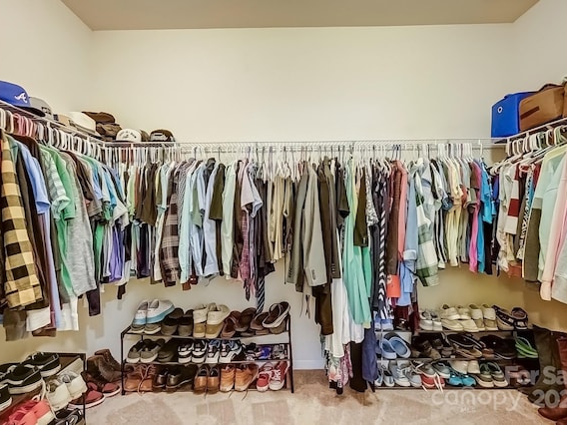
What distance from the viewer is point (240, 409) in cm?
191

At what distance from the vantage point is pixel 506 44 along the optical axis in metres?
2.34

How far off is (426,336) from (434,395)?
39 centimetres

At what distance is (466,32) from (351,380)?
280cm

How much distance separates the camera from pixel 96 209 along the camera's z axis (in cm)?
161

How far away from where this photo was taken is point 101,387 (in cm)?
211

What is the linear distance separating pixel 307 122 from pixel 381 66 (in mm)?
740

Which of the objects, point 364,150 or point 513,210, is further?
point 364,150

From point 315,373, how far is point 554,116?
231 centimetres

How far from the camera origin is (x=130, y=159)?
7.28 ft

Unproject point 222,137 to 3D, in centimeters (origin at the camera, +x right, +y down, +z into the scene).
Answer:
(-49, -60, 240)

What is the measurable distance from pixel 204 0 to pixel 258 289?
2.01 metres

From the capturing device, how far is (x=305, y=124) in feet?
7.83

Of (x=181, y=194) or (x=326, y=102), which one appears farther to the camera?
(x=326, y=102)

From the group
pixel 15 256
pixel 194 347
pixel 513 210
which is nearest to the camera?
pixel 15 256

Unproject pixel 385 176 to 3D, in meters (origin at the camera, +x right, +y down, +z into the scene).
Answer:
(0.65, -0.23, 1.89)

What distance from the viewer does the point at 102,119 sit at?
2.19 m

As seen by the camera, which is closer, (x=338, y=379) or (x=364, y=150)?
(x=338, y=379)

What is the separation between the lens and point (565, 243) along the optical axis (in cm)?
110

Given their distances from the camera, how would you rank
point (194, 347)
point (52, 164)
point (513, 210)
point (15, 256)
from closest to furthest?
point (15, 256) → point (52, 164) → point (513, 210) → point (194, 347)

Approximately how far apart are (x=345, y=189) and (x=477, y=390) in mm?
1706

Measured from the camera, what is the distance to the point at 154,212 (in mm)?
1912

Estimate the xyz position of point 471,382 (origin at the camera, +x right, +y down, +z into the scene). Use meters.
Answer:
(1.32, 1.19, 2.06)
